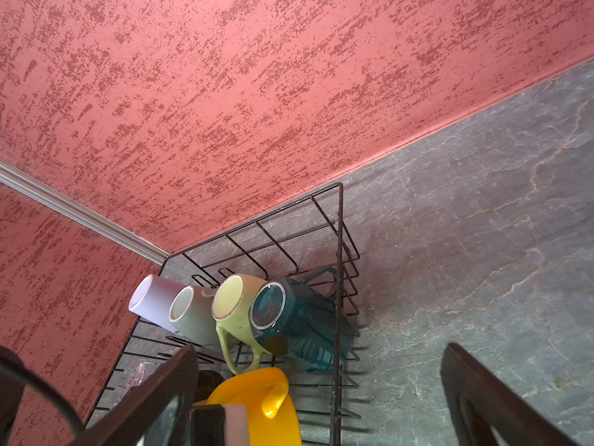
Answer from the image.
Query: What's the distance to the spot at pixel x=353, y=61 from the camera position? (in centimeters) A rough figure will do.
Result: 39cm
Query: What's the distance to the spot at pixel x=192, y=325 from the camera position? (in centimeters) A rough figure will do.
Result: 38cm
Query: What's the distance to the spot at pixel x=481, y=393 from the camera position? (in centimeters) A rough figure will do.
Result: 7cm
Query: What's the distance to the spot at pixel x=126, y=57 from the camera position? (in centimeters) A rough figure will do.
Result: 44cm
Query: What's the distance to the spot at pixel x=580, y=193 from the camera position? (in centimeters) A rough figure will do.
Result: 25cm
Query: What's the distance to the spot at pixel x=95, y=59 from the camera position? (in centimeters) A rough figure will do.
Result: 45cm
